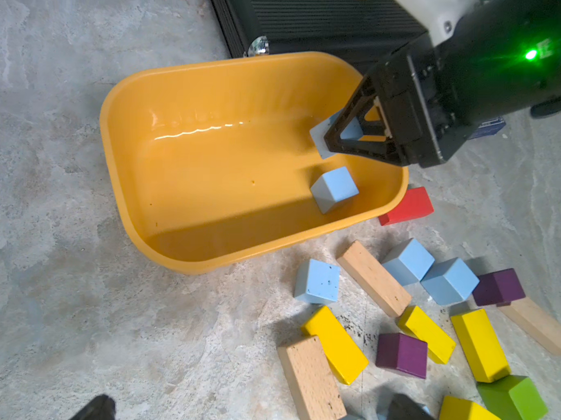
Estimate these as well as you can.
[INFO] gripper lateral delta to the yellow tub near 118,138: Left by 10.6 cm.
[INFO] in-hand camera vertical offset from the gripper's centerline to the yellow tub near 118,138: Up by 6.1 cm.
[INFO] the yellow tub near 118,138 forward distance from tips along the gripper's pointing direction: 17.2 cm.
